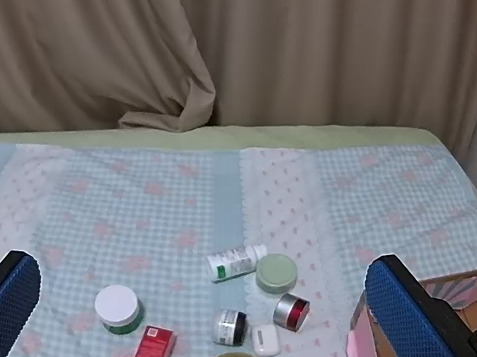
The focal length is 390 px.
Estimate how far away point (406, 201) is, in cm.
77.6
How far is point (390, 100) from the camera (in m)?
1.105
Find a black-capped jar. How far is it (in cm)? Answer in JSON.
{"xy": [230, 326], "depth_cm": 53.6}
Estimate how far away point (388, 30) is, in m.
0.938
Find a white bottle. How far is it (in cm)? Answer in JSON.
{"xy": [236, 262], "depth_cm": 64.9}
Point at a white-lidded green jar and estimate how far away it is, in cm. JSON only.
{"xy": [118, 309], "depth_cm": 57.5}
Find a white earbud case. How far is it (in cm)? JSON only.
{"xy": [264, 339], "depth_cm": 54.4}
